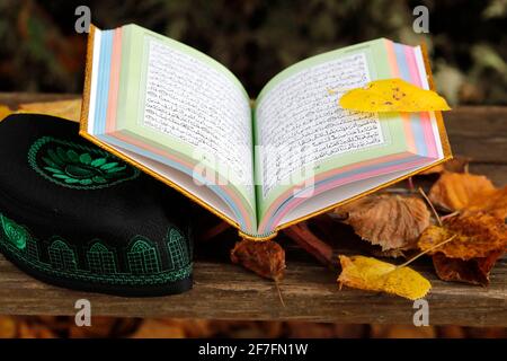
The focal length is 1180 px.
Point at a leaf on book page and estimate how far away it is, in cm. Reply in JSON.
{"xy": [392, 97], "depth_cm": 75.7}
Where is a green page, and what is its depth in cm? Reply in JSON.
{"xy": [195, 108], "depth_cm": 75.8}
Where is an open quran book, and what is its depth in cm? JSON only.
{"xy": [263, 133], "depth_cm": 80.0}
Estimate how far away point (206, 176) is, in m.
0.72
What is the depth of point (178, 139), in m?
0.72
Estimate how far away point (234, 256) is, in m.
0.77
